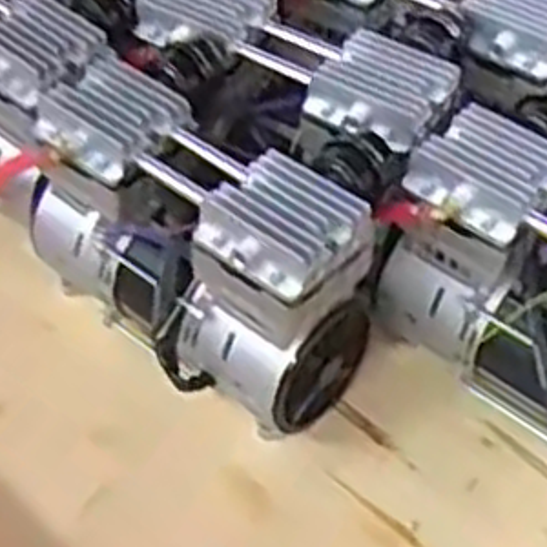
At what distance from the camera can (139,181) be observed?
1.005 m

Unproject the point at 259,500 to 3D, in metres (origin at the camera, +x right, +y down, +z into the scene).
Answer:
(-0.011, 0.184, 0.972)

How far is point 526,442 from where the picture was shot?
1030mm

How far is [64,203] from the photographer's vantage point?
1.093 m

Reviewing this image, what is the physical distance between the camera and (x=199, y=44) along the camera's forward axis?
3.492 ft

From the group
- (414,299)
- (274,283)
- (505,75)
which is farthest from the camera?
(505,75)

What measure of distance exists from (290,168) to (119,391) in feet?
0.783

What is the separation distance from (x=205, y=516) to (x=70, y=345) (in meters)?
0.203

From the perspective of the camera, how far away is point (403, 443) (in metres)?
1.025

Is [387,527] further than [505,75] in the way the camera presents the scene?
No

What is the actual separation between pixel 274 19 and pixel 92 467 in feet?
1.537

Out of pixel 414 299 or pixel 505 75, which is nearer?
pixel 414 299

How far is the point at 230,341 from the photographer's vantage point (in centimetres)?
96.8

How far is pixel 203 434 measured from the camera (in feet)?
3.276

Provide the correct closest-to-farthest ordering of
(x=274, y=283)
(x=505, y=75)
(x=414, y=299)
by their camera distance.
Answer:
(x=274, y=283) < (x=414, y=299) < (x=505, y=75)

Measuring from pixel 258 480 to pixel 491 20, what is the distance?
1.544 ft

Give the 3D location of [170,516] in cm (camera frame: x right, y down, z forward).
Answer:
(-8.1, 19.2, 93.9)

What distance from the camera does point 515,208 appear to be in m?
0.946

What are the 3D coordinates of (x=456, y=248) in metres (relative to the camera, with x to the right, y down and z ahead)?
(0.147, -0.020, 0.976)

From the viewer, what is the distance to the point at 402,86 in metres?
1.026

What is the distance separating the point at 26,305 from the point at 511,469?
1.447ft

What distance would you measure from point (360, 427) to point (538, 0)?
43.0 cm

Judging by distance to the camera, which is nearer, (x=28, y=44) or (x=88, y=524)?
(x=88, y=524)
